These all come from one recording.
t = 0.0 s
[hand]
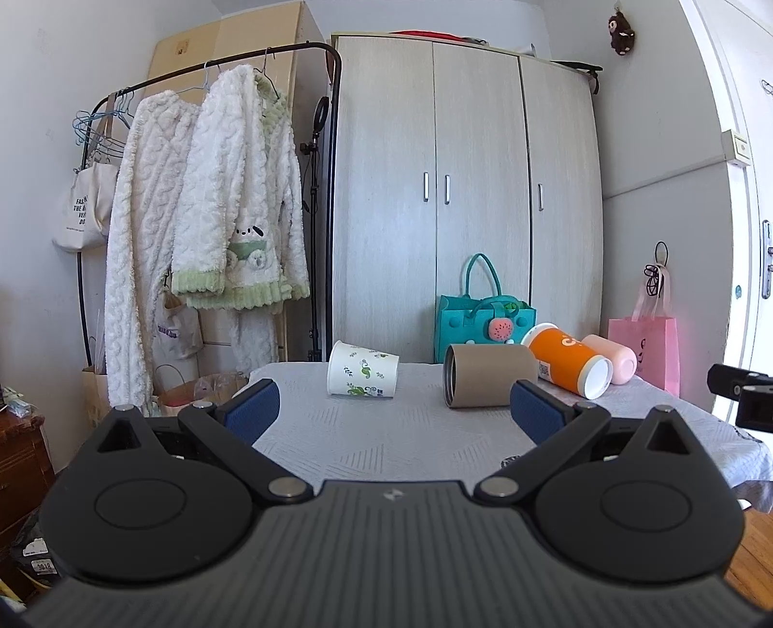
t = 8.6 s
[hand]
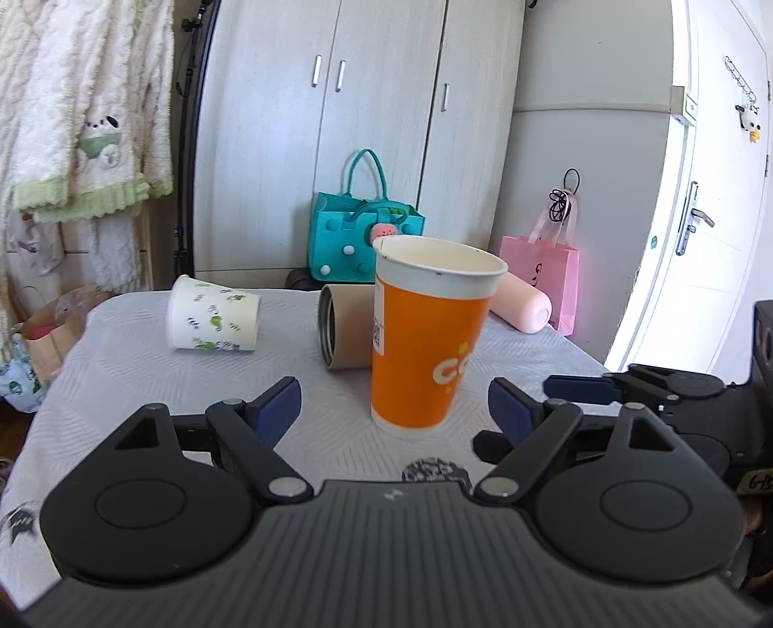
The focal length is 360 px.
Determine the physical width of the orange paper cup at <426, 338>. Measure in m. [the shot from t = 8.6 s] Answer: ~0.069 m
